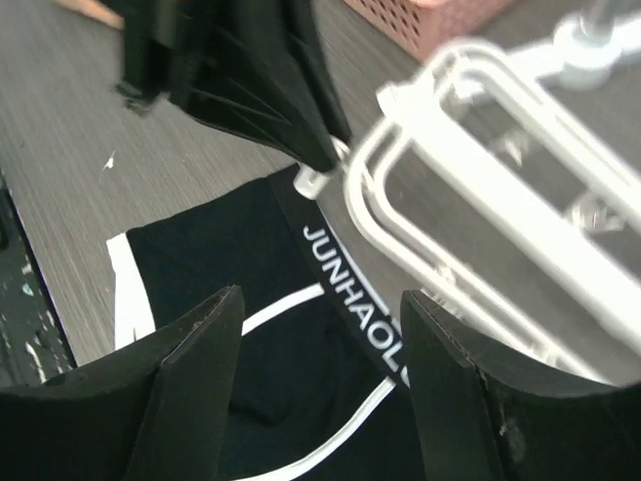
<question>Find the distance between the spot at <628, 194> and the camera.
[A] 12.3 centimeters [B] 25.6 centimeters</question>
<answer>[B] 25.6 centimeters</answer>
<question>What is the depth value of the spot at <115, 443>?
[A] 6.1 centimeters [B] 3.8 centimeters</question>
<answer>[A] 6.1 centimeters</answer>
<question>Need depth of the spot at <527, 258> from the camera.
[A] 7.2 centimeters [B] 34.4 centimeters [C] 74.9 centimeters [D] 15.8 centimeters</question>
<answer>[B] 34.4 centimeters</answer>
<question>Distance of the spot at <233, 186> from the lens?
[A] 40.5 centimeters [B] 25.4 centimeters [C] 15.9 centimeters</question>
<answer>[A] 40.5 centimeters</answer>
